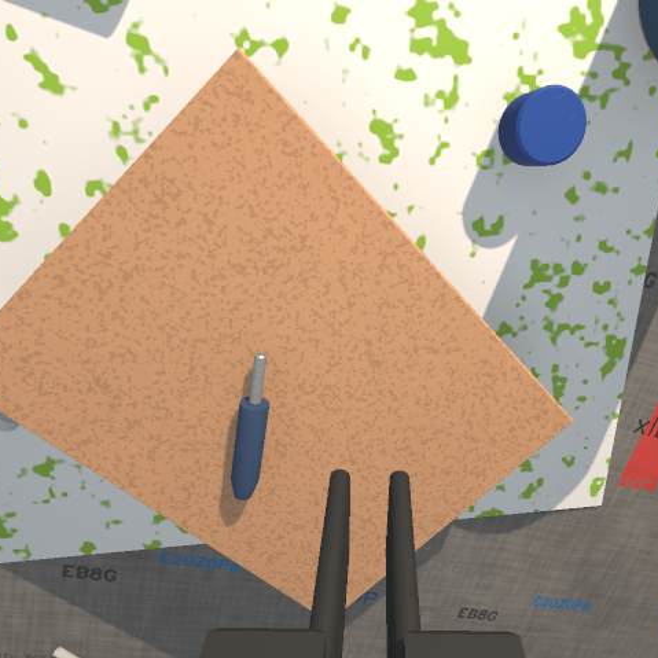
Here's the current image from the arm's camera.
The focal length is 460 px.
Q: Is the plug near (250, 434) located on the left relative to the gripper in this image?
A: yes
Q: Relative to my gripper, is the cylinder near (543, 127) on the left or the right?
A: right
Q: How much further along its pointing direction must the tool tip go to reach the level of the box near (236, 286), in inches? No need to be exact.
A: ~3 in
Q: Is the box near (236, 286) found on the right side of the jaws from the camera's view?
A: no
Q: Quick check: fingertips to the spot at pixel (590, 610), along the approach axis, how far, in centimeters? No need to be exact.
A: ~12 cm
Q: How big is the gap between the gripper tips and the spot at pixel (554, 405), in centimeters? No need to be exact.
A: ~11 cm
